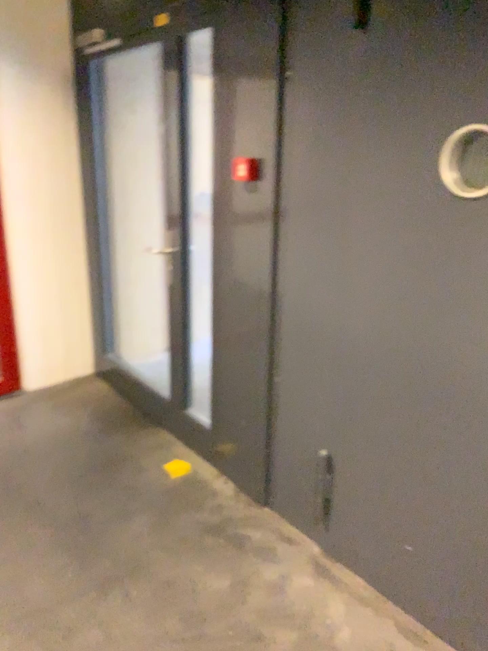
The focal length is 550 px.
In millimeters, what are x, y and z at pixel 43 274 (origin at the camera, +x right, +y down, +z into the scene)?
(-1283, -281, 3523)

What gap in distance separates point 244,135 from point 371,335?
0.98 meters

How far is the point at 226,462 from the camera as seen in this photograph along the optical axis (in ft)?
9.09

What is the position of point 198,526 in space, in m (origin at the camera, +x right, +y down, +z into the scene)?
(-0.19, 0.89, 2.36)

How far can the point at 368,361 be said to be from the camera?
1.93m

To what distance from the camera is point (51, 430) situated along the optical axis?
3092 mm

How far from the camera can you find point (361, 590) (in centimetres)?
205

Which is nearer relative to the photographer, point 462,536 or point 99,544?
point 462,536

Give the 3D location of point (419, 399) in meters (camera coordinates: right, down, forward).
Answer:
(0.57, 0.26, 1.78)

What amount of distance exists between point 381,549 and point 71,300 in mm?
2570

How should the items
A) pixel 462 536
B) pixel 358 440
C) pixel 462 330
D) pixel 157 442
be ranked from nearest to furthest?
1. pixel 462 330
2. pixel 462 536
3. pixel 358 440
4. pixel 157 442

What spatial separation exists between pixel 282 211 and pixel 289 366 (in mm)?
634

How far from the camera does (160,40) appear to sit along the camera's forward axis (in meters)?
2.88

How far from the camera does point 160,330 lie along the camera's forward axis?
4148 millimetres

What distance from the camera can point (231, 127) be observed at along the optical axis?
231 cm

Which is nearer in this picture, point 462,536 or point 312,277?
point 462,536

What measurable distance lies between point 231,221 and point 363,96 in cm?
85

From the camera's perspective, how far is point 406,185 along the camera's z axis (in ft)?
5.54

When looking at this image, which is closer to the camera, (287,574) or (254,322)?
(287,574)

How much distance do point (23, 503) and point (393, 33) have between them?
237 centimetres

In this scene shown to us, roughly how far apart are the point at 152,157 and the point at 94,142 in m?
0.48

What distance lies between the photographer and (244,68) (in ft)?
7.17

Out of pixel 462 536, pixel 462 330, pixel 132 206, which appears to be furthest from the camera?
pixel 132 206
